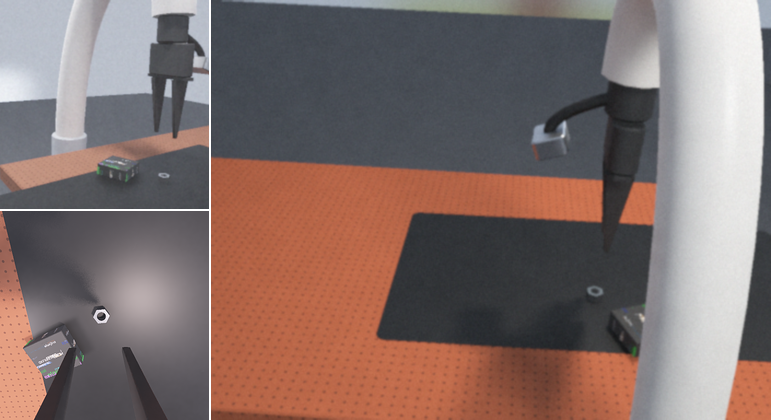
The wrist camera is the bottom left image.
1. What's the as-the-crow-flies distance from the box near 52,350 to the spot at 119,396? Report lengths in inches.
Somewhere around 5.8 in.
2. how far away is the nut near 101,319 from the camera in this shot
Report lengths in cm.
21.1 cm, roughly.
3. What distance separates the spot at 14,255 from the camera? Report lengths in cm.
That's 18.5 cm.
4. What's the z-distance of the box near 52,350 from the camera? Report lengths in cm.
Around 20.7 cm.
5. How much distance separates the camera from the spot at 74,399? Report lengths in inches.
10.5 in.
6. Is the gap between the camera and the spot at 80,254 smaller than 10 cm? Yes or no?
no
